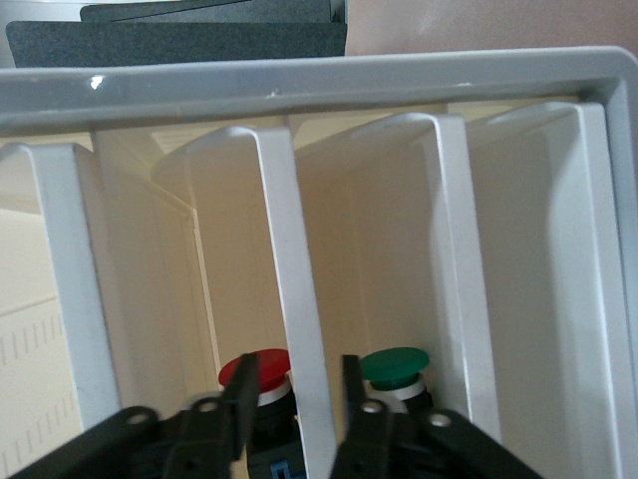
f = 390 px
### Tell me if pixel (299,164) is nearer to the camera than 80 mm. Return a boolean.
false

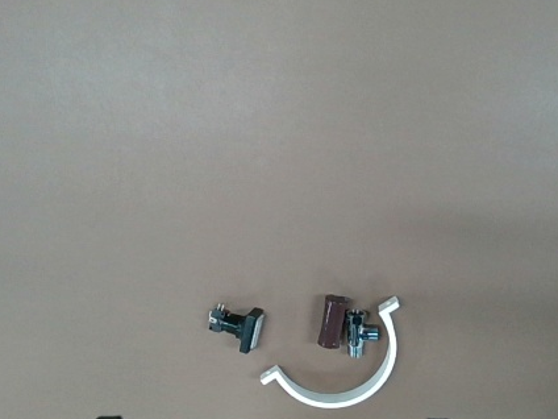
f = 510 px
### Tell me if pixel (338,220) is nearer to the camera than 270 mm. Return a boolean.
false

